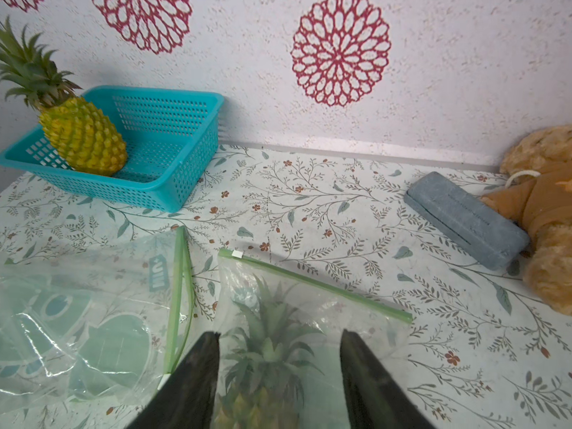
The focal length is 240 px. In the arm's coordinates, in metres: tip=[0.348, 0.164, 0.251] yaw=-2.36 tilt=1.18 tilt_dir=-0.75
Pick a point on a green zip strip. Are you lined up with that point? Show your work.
Green zip strip: pixel (391, 311)
Where the gripper would land if it went straight down: (303, 405)
Offset right in the picture ≈ 0.123 m
Offset up in the picture ≈ 0.092 m
Picture right, in the arm's axes = (cos(yaw), sin(yaw)) = (cos(-2.36), sin(-2.36)) = (-0.710, -0.704)
Picture up, in the arm's axes = (-sin(yaw), cos(yaw)) = (0.704, -0.710)
Move = offset right * picture right + offset up * picture up = 0.123 * (-0.710, -0.704) + 0.092 * (0.704, -0.710) = (-0.023, -0.152) m
Goal = tip + move = (0.348, 0.164) + (-0.023, -0.152) = (0.325, 0.012) m
Distance to move = sqrt((-0.023)^2 + (-0.152)^2) = 0.154 m
Lined up (within 0.02 m)? 0.154 >= 0.02, so no
